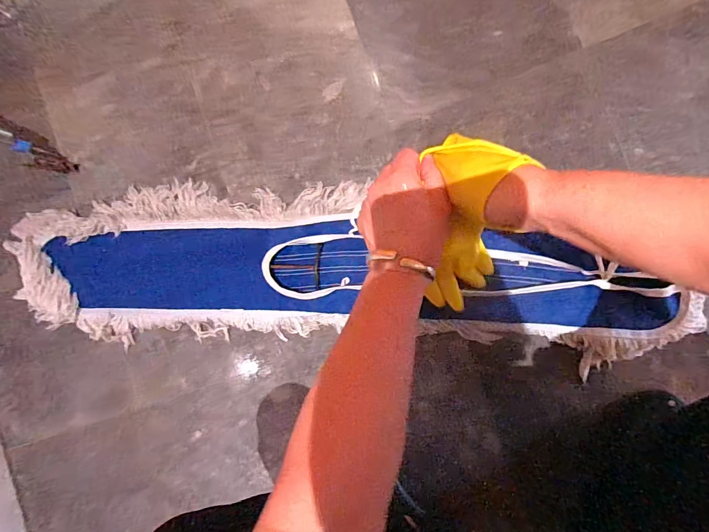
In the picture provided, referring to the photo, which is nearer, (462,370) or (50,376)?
(462,370)

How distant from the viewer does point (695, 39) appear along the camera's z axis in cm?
53.0

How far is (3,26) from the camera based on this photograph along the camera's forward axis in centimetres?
72.9

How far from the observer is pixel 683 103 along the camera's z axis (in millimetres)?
537

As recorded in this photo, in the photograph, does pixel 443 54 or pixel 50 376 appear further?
pixel 50 376

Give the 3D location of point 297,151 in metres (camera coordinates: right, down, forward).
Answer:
(-0.093, -0.187, 0.644)

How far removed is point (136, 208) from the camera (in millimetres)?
677

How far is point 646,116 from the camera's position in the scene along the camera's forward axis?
0.544 m

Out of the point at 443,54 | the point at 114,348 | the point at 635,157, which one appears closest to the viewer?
the point at 635,157

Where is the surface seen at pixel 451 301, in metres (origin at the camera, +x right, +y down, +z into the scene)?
(0.139, 0.052, 0.539)

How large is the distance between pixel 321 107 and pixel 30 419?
752mm

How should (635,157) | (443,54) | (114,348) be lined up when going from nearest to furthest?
(635,157) < (443,54) < (114,348)

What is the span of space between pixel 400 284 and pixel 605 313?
1.183ft

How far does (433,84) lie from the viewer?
0.607 m

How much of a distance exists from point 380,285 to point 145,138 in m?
0.587

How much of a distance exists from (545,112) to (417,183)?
13.91 inches

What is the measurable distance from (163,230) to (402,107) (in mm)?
441

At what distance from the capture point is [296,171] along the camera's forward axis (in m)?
0.646

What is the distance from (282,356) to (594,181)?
529 mm

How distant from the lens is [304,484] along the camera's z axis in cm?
25.0

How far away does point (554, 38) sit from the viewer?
560 millimetres

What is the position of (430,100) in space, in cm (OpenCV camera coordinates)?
(12.0, -25.7, 60.5)

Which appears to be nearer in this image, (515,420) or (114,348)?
(515,420)
